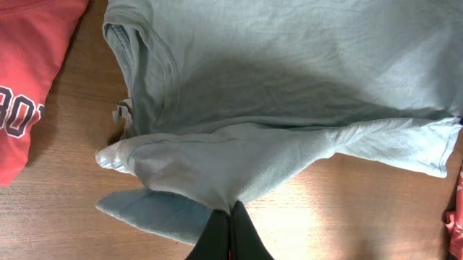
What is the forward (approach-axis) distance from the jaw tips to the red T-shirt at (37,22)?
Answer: around 175mm
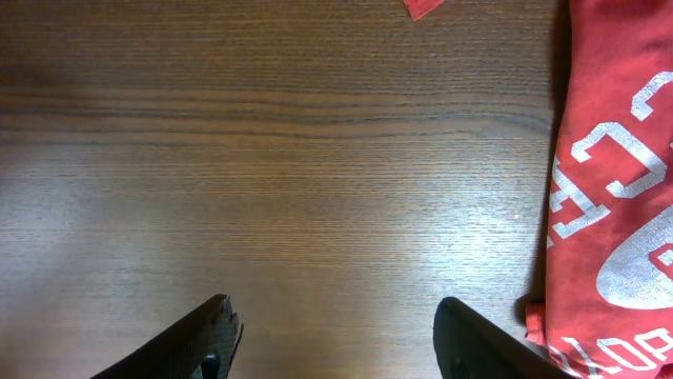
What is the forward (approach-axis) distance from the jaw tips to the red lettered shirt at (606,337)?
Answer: around 100mm
